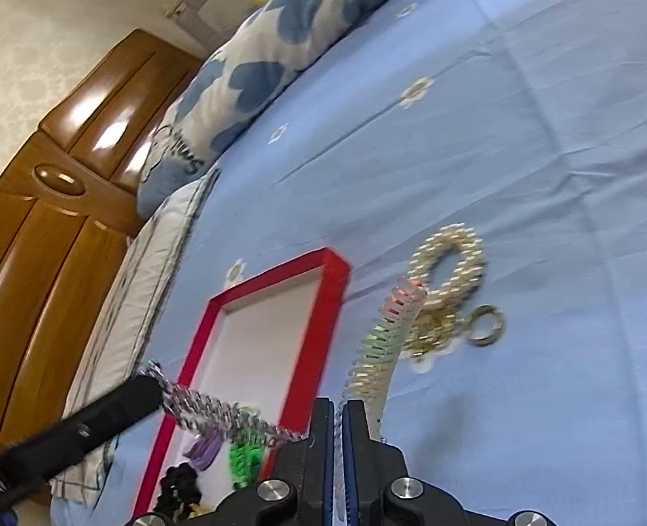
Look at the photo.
Query: Going by depth from the camera, is the spot at (70, 192) the nearer one relative to the spot at (148, 343)? (yes/no)
Result: No.
Query: Camera distance of the spot at (62, 311)? Tell me briefly.
Result: Roughly 94 centimeters.
Query: What's the distance from my viewpoint to the spot at (220, 24)? Tell me briefly.
Result: It's roughly 154 centimeters from the lens.
